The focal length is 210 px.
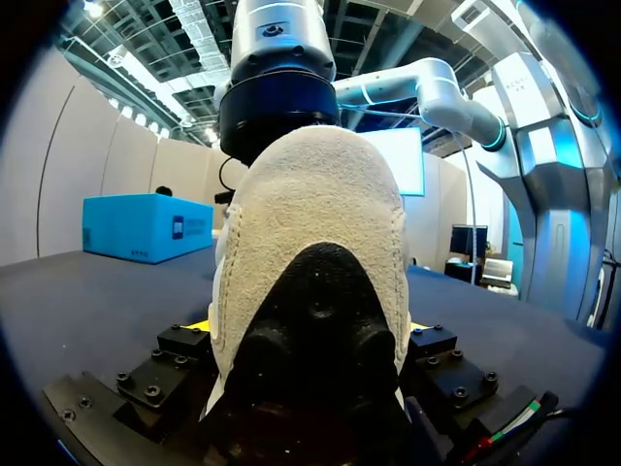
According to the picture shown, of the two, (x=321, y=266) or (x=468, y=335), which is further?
(x=468, y=335)

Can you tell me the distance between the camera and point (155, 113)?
3835mm

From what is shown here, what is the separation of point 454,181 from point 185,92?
20.621 ft

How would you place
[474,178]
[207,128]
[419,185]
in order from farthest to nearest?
1. [207,128]
2. [474,178]
3. [419,185]

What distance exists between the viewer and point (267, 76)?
77mm

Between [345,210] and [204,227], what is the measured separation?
628 mm

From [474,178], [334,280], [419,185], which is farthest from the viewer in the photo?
[474,178]

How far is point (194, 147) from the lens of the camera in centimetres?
224.9

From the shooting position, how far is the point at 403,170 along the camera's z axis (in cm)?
161.0

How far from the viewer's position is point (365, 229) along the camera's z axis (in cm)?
6.8

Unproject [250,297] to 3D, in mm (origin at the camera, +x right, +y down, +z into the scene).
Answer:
(-19, 19, 63)

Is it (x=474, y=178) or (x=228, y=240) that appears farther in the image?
(x=474, y=178)

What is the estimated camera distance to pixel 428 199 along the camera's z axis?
7.019 feet

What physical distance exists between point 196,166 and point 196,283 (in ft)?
8.747

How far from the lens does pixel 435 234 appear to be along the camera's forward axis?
7.167 ft

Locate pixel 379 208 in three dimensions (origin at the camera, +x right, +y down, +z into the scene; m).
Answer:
(0.026, -0.011, 0.072)

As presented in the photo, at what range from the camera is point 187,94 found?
3.791m

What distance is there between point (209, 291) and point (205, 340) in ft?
0.636

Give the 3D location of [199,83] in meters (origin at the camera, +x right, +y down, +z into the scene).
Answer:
(-2.654, -3.739, 3.400)

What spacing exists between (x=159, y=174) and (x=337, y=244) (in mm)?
2745

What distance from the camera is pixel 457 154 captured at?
106.91 inches

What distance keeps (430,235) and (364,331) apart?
8.414ft

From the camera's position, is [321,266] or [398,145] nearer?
[321,266]
